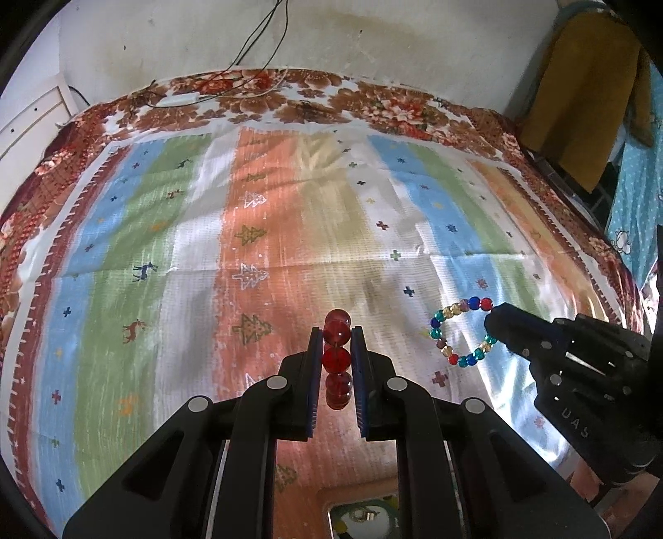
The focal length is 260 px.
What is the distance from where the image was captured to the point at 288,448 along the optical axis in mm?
188

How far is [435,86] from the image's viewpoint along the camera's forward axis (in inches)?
32.12

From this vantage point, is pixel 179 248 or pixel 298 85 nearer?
pixel 179 248

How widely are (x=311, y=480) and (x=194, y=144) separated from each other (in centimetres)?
61.0

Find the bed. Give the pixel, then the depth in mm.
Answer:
(290,232), 341 mm

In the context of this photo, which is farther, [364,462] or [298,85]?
[298,85]

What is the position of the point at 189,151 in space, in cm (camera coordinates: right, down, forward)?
(-30.5, -25.6, 42.4)

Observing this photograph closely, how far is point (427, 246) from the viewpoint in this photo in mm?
369

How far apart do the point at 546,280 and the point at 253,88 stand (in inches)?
38.15

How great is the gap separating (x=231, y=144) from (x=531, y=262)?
686mm

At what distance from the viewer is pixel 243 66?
637 millimetres

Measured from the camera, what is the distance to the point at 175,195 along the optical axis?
348mm

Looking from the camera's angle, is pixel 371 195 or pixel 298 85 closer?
pixel 371 195

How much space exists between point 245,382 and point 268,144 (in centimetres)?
45.5

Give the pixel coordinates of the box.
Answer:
[365, 516]

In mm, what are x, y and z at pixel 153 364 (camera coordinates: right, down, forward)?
(-185, 92, 198)

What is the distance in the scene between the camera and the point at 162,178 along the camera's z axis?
36.4cm

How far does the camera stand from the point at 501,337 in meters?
0.137

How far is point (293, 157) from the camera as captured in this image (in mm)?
458
